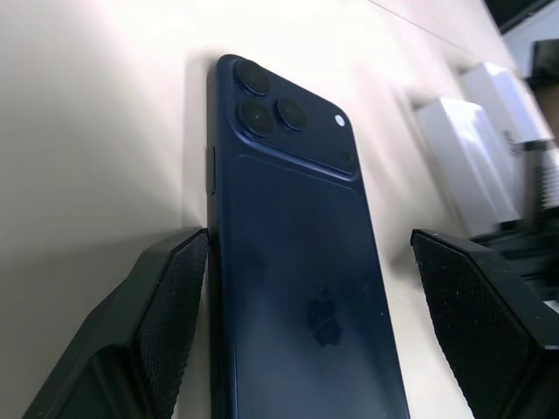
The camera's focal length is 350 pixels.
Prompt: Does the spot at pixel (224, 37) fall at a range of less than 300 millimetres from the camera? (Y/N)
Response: Y

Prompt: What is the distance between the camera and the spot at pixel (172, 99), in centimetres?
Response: 11.5

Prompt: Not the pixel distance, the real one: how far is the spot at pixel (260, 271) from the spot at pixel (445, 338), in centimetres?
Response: 5.3

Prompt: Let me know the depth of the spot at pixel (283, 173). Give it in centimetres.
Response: 12.9

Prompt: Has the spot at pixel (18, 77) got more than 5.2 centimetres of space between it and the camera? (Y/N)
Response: Y

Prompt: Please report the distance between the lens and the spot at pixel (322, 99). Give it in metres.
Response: 0.165

